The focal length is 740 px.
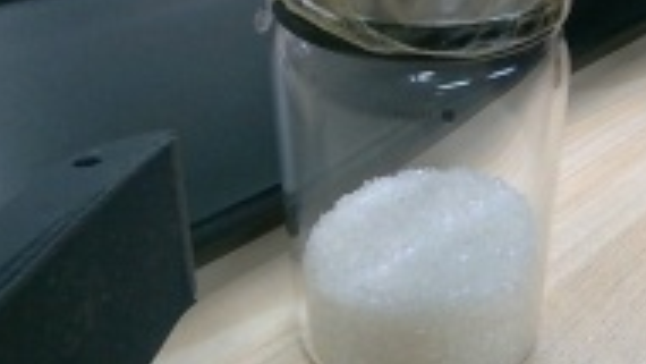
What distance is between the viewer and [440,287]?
150 millimetres

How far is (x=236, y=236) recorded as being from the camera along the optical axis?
0.728 feet

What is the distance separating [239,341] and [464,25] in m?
0.111

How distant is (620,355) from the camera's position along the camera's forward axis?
0.585 feet

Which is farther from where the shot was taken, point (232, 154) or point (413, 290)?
point (232, 154)

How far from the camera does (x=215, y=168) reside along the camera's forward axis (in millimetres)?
245

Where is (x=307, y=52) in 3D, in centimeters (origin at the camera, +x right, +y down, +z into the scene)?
(-0.3, -2.3, 13.5)

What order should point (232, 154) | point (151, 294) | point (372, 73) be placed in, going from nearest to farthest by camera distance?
point (151, 294), point (372, 73), point (232, 154)

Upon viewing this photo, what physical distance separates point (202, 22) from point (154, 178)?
252 mm

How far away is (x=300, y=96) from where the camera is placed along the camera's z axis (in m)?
0.142

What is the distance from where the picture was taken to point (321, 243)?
158 millimetres

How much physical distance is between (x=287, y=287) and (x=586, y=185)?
10.0 cm

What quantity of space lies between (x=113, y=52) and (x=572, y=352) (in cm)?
21.6

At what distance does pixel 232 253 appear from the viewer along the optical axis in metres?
0.223

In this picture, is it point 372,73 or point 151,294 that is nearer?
point 151,294

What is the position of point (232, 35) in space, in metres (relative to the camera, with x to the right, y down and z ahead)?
(-0.037, -0.061, 0.318)

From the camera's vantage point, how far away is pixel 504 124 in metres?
0.131

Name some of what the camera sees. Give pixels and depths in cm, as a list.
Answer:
- jar (419, 151): 13.4 cm
